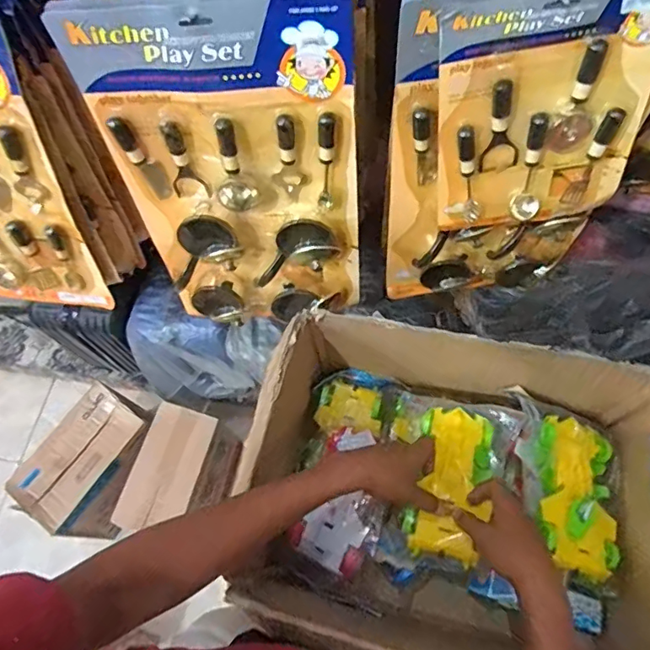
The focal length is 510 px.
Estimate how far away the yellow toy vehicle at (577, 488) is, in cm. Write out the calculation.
Edges: (568, 416), (582, 576)
Physical span ≈ 19.0 cm
Apparent span = √((582 - 568)² + (576 - 416)²) = 161 px
Depth = focal length × physical span / apparent span = 510 × 19.0 / 161 = 60.2 cm
